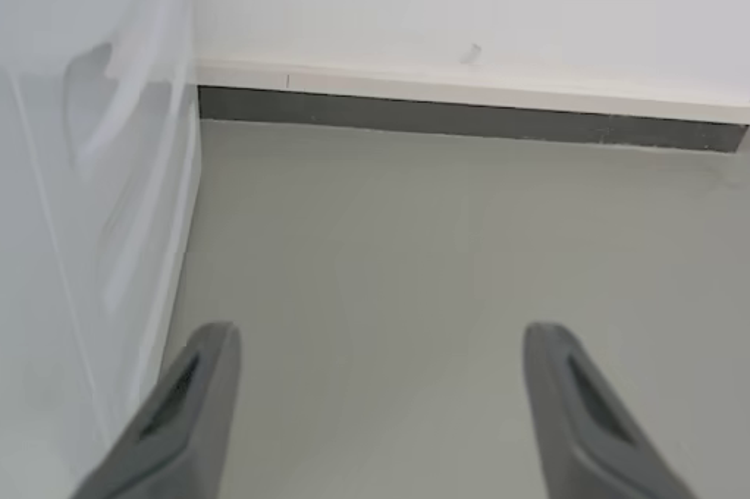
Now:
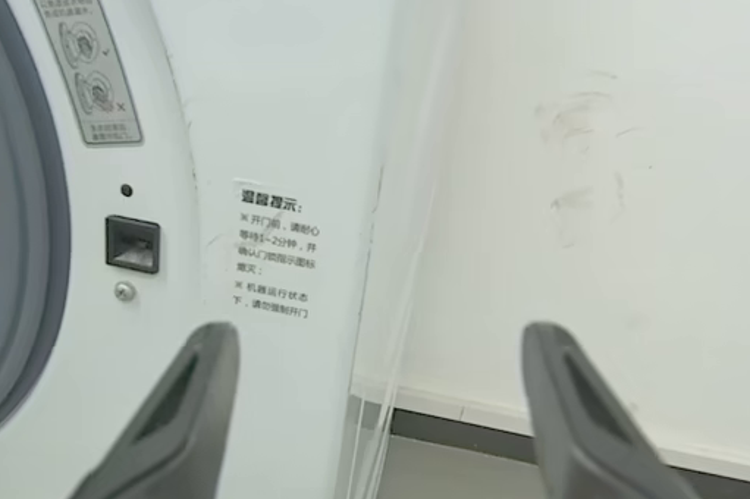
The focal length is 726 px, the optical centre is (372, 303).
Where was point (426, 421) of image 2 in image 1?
[243, 97]
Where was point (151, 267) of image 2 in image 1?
out of view
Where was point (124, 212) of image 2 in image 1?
out of view
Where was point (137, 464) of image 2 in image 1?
on the gripper
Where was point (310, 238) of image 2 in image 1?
out of view
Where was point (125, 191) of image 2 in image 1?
out of view
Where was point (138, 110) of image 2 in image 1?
out of view
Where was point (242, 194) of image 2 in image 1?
out of view
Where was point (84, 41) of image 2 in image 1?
out of view
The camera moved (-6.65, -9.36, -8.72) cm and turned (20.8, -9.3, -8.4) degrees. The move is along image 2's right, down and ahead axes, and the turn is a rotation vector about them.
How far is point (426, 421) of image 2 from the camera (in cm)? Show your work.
Same point in image 1: (243, 97)
Lens distortion: small
Corrected for the turn = (243, 97) rotated by (-20.8, 9.3, 8.4) degrees = (376, 359)
Shift in y = 359 - 421 = -62 px
Pixels from centre = 359 - 303 = 56 px
Depth = (focal length × move down - pixels from centre × move ahead) / shift = (726 × (-9.36) - 56 × (-8.72)) / (-62) = (-6795.36 - (-488.32)) / (-62) = -6307.04 / (-62) = 101.7 cm
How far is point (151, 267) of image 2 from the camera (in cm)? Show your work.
Same point in image 1: out of view, so can't triangulate
Estimated depth ≈ 30.0 cm
